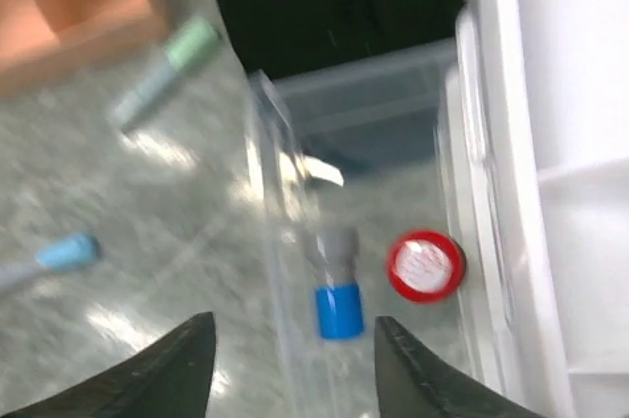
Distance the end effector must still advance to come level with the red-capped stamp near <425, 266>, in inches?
About 2.9 inches, forward only.
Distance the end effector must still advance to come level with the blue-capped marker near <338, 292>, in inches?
About 3.8 inches, forward only.
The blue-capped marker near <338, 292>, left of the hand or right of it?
The blue-capped marker near <338, 292>? right.
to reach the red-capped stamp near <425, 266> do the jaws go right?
yes
